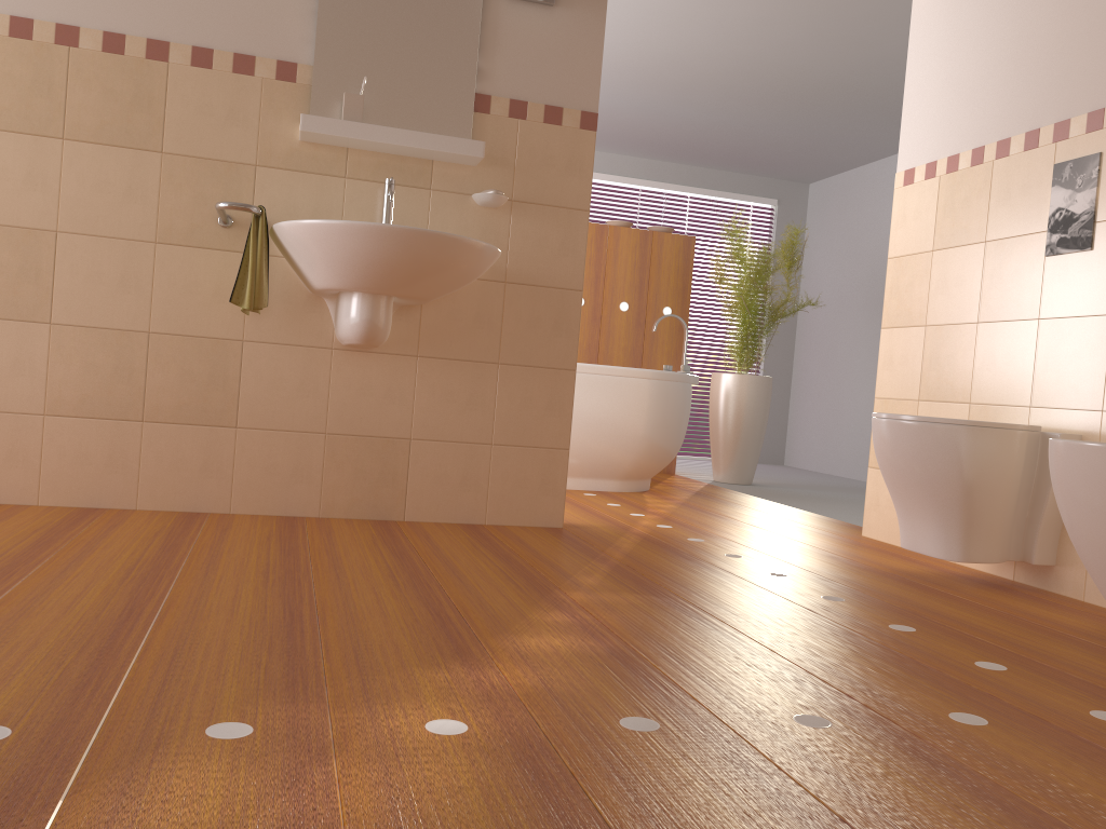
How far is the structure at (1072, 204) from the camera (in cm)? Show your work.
Edges: (1077, 157), (1068, 253)
Physical size ≈ 28.1 cm
Size in the image = √((1077 - 1068)² + (253 - 157)²) = 96 px
Focal length ≈ 960 px
Depth = focal length · physical size / size in the image = 960 · 28.1 / 96 = 281.0 cm
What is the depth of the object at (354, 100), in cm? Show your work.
Edges: (365, 76), (359, 122)
Physical size ≈ 14.0 cm
Size in the image = √((365 - 359)² + (122 - 76)²) = 46 px
Depth = focal length · physical size / size in the image = 960 · 14.0 / 46 = 292.2 cm
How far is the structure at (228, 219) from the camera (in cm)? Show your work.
Edges: (215, 209), (262, 209)
Physical size ≈ 13.5 cm
Size in the image = 262 - 215 = 47 px
Depth = focal length · physical size / size in the image = 960 · 13.5 / 47 = 275.7 cm
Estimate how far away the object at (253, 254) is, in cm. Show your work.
Edges: (265, 207), (238, 306)
Physical size ≈ 29.5 cm
Size in the image = √((265 - 238)² + (306 - 207)²) = 103 px
Depth = focal length · physical size / size in the image = 960 · 29.5 / 103 = 275.0 cm
